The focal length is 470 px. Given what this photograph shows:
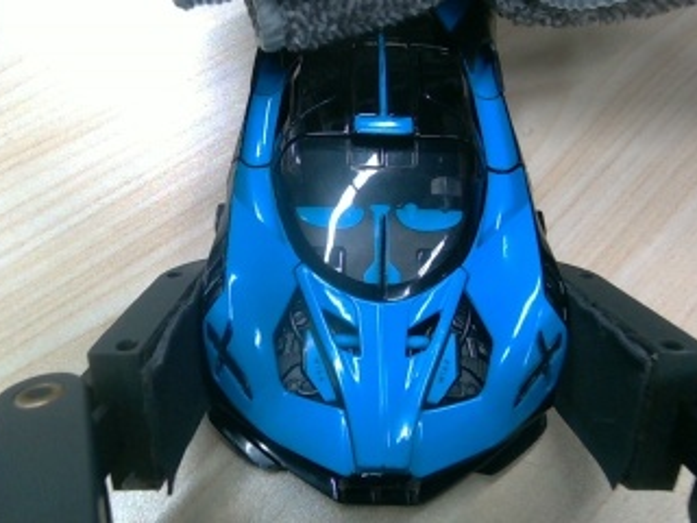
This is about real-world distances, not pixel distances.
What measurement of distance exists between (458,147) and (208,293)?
52mm

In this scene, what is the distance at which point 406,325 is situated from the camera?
2.96 inches

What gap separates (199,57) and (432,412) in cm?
13.8

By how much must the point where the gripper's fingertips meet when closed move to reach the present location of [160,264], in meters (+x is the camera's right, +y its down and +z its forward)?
(-0.051, -0.007, 0.002)

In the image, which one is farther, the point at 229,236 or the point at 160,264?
the point at 160,264

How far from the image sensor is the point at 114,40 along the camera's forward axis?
158 millimetres

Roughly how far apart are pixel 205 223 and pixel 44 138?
60 millimetres

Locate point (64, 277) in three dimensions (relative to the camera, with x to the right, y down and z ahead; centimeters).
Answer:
(-7.0, 0.4, 11.3)

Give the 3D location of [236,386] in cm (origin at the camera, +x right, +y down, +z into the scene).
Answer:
(-1.7, 1.9, 7.2)

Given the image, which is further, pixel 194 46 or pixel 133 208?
pixel 194 46

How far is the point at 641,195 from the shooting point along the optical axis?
132 millimetres

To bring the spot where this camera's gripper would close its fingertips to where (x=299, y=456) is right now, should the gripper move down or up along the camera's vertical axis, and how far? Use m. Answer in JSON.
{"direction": "down", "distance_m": 0.021}

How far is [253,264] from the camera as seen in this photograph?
7.9cm

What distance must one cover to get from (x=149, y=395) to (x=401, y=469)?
3.7 centimetres

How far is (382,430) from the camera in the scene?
0.070m

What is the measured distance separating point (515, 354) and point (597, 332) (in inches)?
0.48

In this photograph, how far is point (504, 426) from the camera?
0.071m

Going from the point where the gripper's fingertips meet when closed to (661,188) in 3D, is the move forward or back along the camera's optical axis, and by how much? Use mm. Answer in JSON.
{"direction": "forward", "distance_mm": 20}

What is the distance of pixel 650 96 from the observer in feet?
0.500

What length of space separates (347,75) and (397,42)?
13 millimetres

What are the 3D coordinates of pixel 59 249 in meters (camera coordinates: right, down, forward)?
(-0.074, -0.003, 0.117)

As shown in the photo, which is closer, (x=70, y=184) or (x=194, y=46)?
(x=70, y=184)

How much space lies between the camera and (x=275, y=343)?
0.244 ft

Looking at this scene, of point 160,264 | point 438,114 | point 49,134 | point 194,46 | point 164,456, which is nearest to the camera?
point 164,456

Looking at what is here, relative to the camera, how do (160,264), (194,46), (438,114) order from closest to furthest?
(438,114) < (160,264) < (194,46)

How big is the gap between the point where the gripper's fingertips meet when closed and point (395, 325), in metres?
0.039

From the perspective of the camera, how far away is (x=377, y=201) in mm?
83
